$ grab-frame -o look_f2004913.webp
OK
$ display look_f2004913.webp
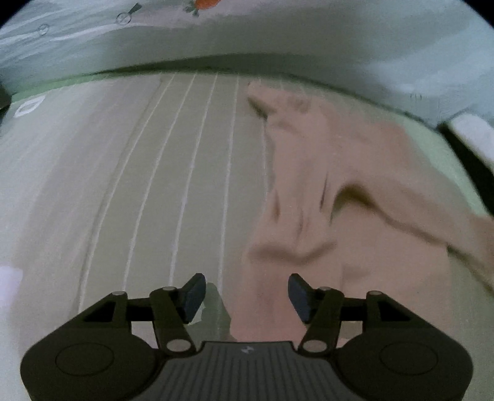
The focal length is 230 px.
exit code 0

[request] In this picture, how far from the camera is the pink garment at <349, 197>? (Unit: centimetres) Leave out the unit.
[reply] 22.1
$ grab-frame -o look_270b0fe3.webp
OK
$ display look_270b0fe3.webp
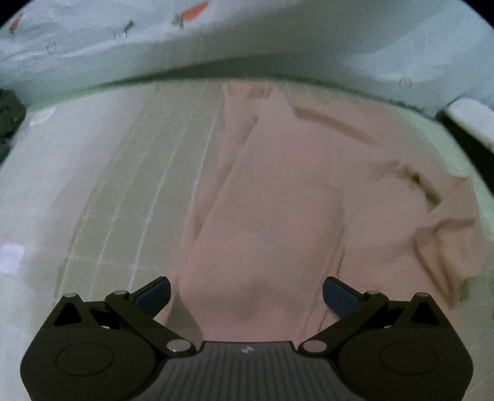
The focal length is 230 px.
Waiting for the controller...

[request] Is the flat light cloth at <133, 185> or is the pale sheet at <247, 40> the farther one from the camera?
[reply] pale sheet
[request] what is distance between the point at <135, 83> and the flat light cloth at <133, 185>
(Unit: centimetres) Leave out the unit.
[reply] 31.7
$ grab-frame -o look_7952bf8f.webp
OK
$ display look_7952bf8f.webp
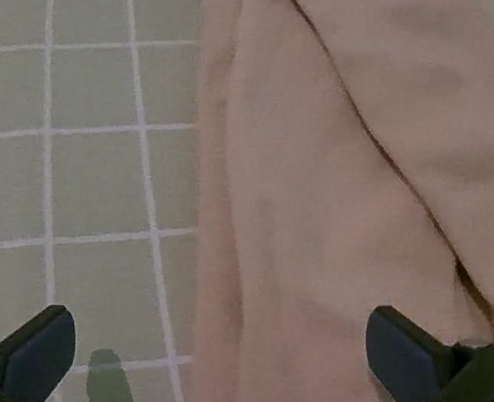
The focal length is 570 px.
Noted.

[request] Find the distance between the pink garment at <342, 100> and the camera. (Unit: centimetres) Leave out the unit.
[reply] 22.0
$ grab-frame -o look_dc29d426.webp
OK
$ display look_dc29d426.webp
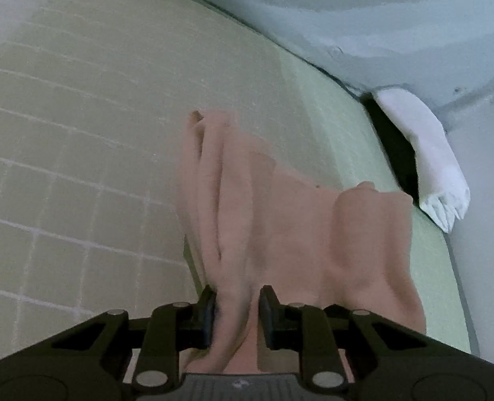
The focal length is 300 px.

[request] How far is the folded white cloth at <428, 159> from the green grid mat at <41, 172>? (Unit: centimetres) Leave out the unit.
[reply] 60.5
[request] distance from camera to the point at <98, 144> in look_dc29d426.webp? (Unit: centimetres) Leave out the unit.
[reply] 20.1
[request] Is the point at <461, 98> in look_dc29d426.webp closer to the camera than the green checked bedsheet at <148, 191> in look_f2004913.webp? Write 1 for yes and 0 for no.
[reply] 0
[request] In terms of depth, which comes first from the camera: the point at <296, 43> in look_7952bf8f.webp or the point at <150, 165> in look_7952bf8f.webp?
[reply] point at <150, 165> in look_7952bf8f.webp
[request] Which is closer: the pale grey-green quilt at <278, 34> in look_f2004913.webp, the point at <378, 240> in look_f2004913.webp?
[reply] point at <378, 240> in look_f2004913.webp
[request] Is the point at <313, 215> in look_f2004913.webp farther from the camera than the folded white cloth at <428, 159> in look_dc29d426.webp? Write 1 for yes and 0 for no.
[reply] 0
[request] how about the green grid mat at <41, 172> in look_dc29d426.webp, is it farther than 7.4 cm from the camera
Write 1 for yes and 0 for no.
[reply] 1
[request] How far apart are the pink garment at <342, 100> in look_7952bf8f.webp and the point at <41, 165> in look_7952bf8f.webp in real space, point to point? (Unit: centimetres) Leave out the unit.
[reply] 11.7
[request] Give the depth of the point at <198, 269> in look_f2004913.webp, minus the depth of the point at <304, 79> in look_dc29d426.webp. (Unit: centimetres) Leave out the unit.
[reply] -35.6
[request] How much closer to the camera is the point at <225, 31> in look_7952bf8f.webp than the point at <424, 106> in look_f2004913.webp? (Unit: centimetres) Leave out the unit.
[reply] 12.7
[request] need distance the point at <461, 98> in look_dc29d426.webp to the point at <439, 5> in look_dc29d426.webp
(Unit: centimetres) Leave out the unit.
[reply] 34.3
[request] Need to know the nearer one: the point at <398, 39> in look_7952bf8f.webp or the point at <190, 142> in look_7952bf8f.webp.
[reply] point at <190, 142> in look_7952bf8f.webp
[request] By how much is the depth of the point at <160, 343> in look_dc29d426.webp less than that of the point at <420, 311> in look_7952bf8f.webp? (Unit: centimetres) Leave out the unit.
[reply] 11.0
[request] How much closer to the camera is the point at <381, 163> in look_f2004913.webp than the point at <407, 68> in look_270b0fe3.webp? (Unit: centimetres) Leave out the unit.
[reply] 4.7
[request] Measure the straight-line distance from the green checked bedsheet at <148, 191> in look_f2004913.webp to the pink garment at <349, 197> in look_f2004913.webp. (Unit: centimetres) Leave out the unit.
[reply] 20.0
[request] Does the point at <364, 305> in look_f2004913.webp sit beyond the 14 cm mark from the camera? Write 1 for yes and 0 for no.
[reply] 0
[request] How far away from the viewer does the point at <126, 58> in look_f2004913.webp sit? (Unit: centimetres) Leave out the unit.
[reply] 29.4
